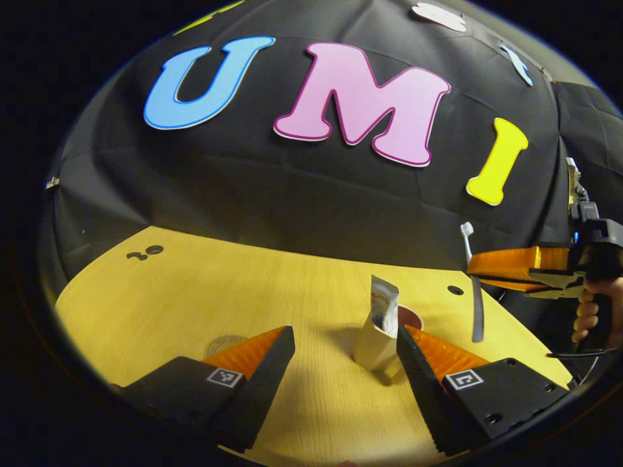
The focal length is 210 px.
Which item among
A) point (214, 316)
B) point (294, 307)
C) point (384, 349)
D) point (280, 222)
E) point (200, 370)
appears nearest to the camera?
point (200, 370)

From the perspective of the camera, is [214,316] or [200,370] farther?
[214,316]

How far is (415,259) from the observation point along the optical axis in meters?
0.543

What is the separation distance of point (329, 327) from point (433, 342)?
24.6 centimetres

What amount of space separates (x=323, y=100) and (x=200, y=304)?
19.61 inches

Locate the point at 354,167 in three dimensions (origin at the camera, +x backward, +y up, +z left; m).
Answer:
(-0.427, 0.166, -0.090)

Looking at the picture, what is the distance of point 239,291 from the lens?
0.368m

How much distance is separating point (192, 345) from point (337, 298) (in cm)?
29.1

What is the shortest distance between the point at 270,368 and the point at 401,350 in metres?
0.090

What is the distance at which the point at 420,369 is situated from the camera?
0.076 meters

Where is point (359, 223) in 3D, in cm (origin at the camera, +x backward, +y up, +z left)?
(-49.6, 2.8, -11.7)

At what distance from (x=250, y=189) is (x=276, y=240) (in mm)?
167

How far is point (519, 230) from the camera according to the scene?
0.462m

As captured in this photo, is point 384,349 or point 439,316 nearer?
point 384,349

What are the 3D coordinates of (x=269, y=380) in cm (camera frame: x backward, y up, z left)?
(-8.7, -9.1, 2.8)

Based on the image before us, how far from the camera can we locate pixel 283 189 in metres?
0.460

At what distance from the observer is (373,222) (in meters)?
0.494

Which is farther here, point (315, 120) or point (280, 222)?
point (280, 222)

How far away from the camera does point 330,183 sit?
45.1cm

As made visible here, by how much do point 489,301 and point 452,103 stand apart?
0.641 meters

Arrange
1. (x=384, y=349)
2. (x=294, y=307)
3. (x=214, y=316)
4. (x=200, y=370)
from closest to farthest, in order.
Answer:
(x=200, y=370) → (x=384, y=349) → (x=214, y=316) → (x=294, y=307)

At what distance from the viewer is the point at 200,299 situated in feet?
1.056

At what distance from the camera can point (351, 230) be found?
508 millimetres
